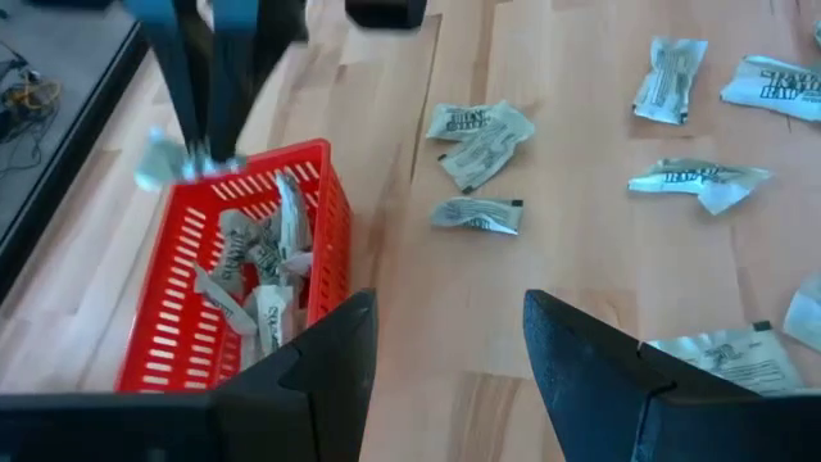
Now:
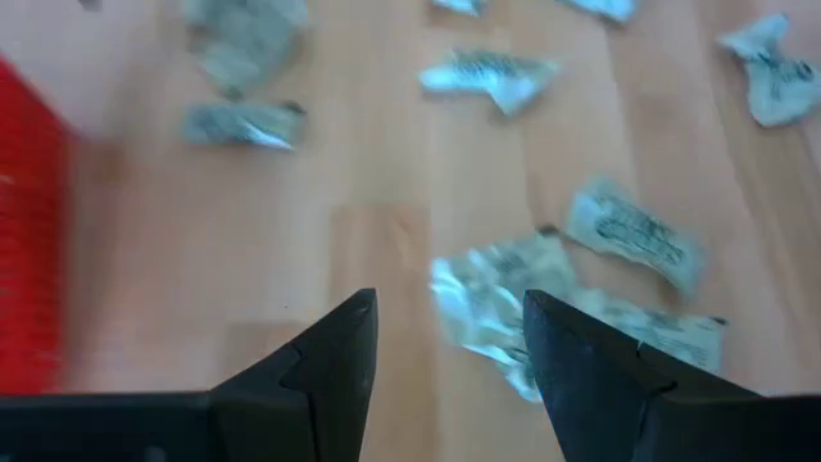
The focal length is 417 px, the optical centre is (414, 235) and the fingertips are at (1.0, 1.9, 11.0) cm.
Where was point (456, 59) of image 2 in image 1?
[660, 164]
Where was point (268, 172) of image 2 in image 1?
[497, 254]
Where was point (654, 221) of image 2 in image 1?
out of view
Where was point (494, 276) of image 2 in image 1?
[706, 362]
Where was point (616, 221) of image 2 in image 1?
out of view
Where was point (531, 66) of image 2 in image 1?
[739, 171]
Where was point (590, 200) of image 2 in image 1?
[811, 301]
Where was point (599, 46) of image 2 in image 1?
[816, 152]
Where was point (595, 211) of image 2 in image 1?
[820, 313]
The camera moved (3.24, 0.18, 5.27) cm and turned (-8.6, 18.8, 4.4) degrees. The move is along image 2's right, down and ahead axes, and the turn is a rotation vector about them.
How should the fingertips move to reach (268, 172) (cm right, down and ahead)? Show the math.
Match in image 1: (497, 254)
Lens distortion: small
With the camera's turn undone = (497, 254) rotated by (8.6, -18.8, -4.4) degrees = (357, 190)
Parallax in x = 357 - 268 = 89 px
Pixels from centre = 357 - 414 = -57 px
Depth = (focal length · move right - pixels from centre · move ahead) / parallax = (417 · 3.24 - (-57) · 5.27) / 89 = (1351.08 - (-300.39)) / 89 = 1651.47 / 89 = 18.6 cm
Right of the camera = (x - centre x) · depth / focal length = (268 - 414) · 18.6 / 417 = -6.5 cm
Down from the camera = (y - centre y) · depth / focal length = (172 - 235) · 18.6 / 417 = -2.8 cm
From the fingertips = (right, down, depth) - fingertips = (-6.5, -2.8, 18.6) - (1.0, 1.9, 11.0) = (-7.5, -4.7, 7.6) cm
If I closed now, would that point be between the fingertips? no
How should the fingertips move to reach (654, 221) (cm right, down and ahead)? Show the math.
Match in image 1: out of view, so can't triangulate
Depth by eye ≈ 16.1 cm
Right of the camera = (x - centre x) · depth / focal length = (654 - 414) · 16.1 / 417 = 9.3 cm
Down from the camera = (y - centre y) · depth / focal length = (221 - 235) · 16.1 / 417 = -0.5 cm
From the fingertips = (right, down, depth) - fingertips = (9.3, -0.5, 16.1) - (1.0, 1.9, 11.0) = (8.3, -2.4, 5.1) cm
If I closed now, would that point be between the fingertips? no
